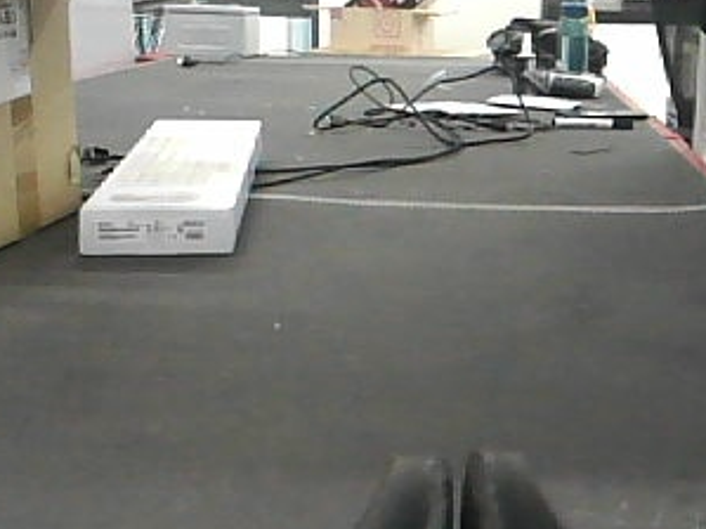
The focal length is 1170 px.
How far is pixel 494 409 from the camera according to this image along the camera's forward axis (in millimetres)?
725

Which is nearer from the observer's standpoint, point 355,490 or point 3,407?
point 355,490

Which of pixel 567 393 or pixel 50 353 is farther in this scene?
pixel 50 353

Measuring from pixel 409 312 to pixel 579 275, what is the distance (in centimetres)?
19.2

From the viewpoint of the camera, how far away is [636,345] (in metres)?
0.84

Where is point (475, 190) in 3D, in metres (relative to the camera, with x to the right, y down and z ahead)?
(0.150, -0.091, 1.414)

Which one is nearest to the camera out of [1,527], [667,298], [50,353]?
[1,527]

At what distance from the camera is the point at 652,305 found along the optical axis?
3.088ft

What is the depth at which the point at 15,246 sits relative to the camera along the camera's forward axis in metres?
1.13

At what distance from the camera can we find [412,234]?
118.0cm

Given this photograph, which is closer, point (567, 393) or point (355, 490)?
point (355, 490)

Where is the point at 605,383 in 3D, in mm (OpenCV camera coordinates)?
(167, 79, 764)

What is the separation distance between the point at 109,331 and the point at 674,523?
461 mm

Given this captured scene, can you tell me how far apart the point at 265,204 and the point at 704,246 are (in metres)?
0.49

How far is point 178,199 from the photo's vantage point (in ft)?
3.66

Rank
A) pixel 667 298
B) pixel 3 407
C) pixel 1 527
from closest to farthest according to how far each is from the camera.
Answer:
pixel 1 527 → pixel 3 407 → pixel 667 298

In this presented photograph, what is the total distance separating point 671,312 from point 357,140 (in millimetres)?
928

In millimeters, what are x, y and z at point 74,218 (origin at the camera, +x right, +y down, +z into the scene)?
(-284, -48, 1236)

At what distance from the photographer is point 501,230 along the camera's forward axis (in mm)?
1203

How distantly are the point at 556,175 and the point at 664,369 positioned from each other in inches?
29.02

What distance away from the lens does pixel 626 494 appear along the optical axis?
23.85 inches

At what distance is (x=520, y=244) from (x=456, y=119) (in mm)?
897

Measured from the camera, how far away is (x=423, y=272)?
1.04 m
